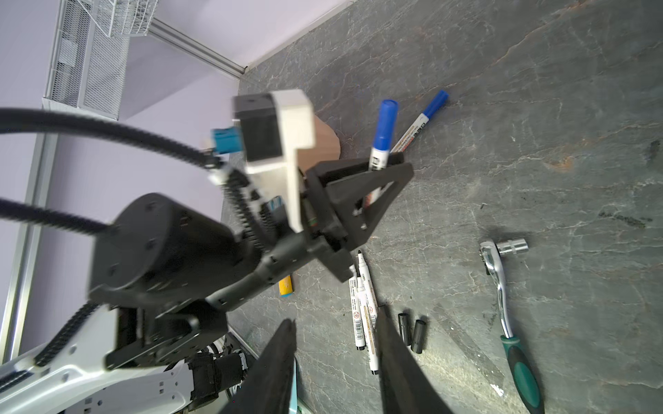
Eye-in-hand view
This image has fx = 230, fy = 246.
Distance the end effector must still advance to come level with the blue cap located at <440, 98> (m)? Roughly 0.259 m.
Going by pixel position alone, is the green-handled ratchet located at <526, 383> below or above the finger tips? The green-handled ratchet located at <526, 383> appears below the finger tips in the image.
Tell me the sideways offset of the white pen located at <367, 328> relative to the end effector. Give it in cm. For the white pen located at <367, 328>: 4.8 cm right.
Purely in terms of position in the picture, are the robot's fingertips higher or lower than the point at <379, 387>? In the picture, the robot's fingertips appear higher than the point at <379, 387>.
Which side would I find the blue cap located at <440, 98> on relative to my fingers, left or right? Hmm, right.
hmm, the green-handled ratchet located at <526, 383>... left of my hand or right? That's right.
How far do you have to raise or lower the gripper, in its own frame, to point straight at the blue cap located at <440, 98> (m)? In the gripper's own frame, the vertical correction needed to align with the blue cap located at <440, 98> is 0.061 m up.
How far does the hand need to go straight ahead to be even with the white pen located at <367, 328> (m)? The white pen located at <367, 328>: 0.158 m.
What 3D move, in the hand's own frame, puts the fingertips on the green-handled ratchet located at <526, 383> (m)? The fingertips will meet the green-handled ratchet located at <526, 383> after a gripper-frame move of 0.172 m right, 0.145 m down and 0.053 m forward.
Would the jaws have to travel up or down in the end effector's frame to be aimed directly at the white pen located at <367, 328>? In gripper coordinates, pointing straight at the white pen located at <367, 328> requires the gripper to move down.
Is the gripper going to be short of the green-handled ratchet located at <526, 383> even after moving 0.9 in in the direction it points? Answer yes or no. Yes.
